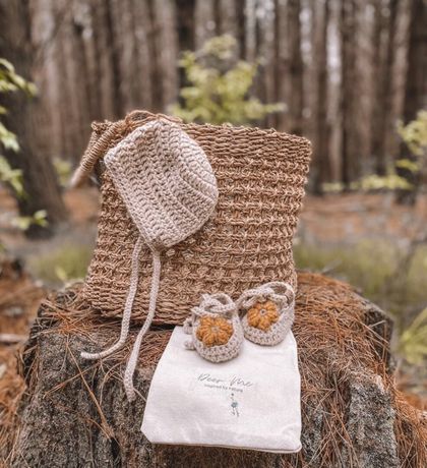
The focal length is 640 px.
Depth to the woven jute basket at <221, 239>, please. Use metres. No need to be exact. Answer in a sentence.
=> The z-distance from the camera to the woven jute basket at <221, 239> is 0.74 m.
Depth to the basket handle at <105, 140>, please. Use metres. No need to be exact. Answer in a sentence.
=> The z-distance from the camera to the basket handle at <105, 140> is 0.74 m.
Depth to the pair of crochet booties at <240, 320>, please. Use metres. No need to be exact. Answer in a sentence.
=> The z-distance from the camera to the pair of crochet booties at <240, 320> is 0.75 m.
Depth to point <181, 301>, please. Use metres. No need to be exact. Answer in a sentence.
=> The z-distance from the camera to point <181, 301> is 0.75 m.
